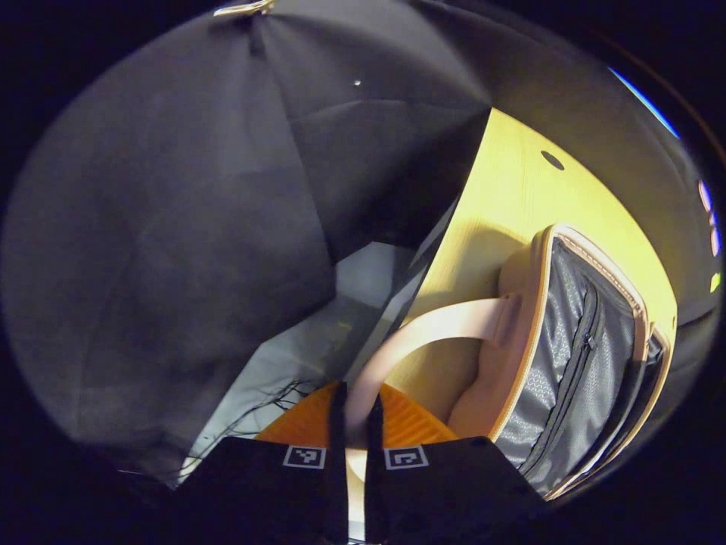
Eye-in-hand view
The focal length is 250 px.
(1) please estimate depth for the point at (358, 218)
Solution: 60.8 cm
(2) In this photo, does the point at (180, 365) lie less than 30 cm from the point the shot was taken from? (yes/no)
Solution: no
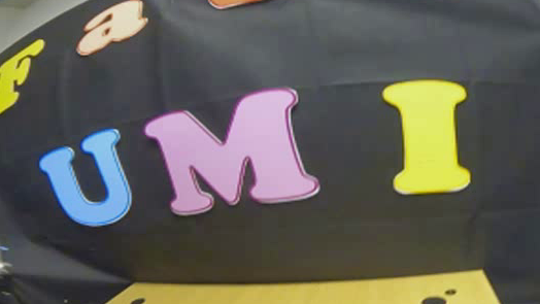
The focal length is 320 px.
(3) please estimate depth for the point at (328, 303)
Solution: 65.6 cm
(4) In this photo, does the point at (206, 285) lie less than 200 cm from the point the shot was taken from? (yes/no)
Solution: yes
